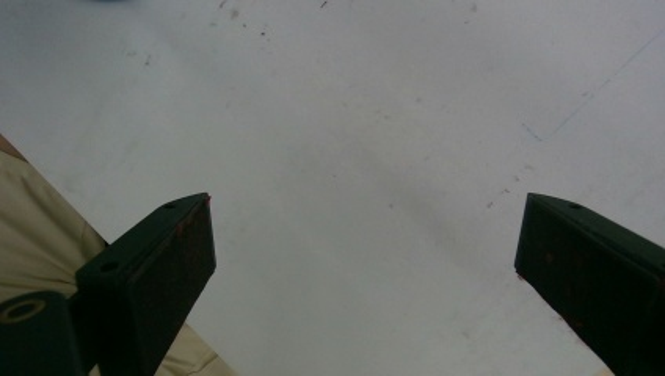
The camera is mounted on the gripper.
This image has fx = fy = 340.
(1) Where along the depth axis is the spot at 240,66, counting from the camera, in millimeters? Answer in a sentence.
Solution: The camera sees the spot at 240,66 at a depth of 219 millimeters.
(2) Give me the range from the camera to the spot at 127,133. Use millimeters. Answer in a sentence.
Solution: The z-distance from the camera to the spot at 127,133 is 240 millimeters.
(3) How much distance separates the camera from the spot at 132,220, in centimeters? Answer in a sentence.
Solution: The z-distance from the camera to the spot at 132,220 is 24.8 centimeters.
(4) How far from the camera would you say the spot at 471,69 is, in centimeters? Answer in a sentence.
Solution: The camera is separated from the spot at 471,69 by 19.3 centimeters.
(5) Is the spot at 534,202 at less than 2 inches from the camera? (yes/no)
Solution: No.
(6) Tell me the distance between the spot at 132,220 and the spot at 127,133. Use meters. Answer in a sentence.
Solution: The segment joining the spot at 132,220 and the spot at 127,133 has a length of 0.062 meters.
